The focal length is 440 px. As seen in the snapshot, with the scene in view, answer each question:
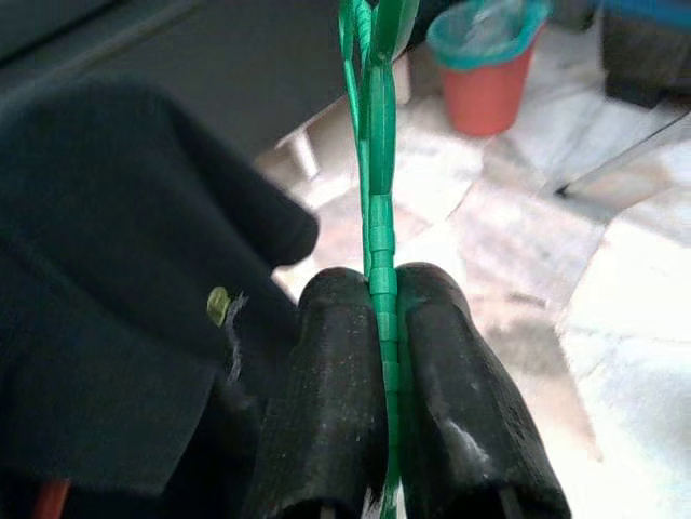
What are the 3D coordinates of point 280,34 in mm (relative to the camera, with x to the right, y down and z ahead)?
(-140, -448, 867)

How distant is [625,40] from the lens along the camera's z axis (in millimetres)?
1006

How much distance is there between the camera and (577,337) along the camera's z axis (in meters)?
0.801

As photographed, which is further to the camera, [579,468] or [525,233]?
[525,233]

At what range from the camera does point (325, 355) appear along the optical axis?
0.210 feet

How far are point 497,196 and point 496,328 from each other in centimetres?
34.8

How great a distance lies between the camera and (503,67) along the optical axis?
0.988 meters

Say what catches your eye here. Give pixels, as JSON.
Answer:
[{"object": "green hanger", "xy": [378, 217]}]

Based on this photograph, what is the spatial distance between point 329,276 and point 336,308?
0.015 metres

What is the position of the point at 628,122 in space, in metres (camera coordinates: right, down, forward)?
(0.703, -0.342, 1.095)

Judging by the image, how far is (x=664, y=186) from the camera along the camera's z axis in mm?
959

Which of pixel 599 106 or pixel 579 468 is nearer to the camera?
pixel 579 468

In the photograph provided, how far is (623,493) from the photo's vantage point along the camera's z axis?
649mm

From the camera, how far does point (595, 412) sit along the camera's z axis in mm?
722

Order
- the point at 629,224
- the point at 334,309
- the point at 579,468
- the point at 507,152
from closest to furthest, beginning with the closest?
the point at 334,309
the point at 579,468
the point at 629,224
the point at 507,152

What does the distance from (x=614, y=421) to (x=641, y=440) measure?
0.042 meters

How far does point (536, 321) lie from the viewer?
0.833 metres

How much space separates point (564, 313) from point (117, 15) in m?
1.025
